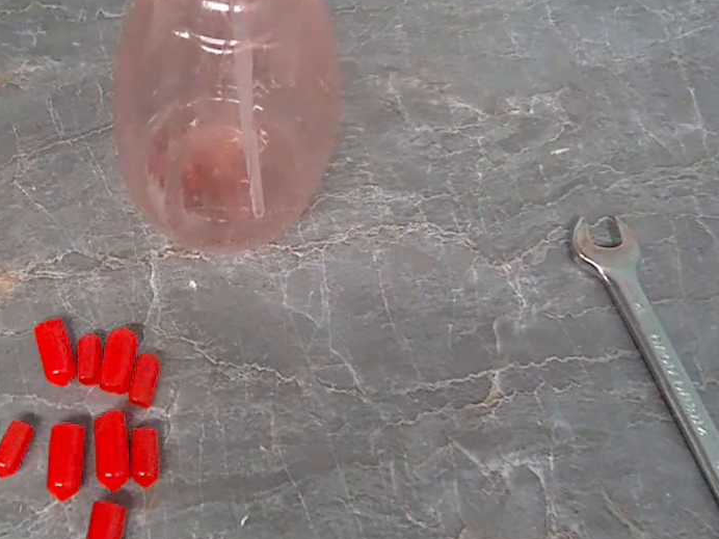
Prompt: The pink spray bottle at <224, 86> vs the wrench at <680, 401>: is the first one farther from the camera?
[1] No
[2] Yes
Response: [1]

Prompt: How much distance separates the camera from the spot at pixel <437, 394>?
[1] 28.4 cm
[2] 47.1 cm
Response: [1]

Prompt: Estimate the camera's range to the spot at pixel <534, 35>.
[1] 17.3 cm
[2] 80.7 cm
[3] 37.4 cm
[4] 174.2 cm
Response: [3]

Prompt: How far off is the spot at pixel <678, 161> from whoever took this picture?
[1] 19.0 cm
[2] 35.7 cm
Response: [2]

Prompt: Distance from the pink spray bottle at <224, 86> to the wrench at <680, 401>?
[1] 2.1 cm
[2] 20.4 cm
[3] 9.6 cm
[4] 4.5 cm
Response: [2]

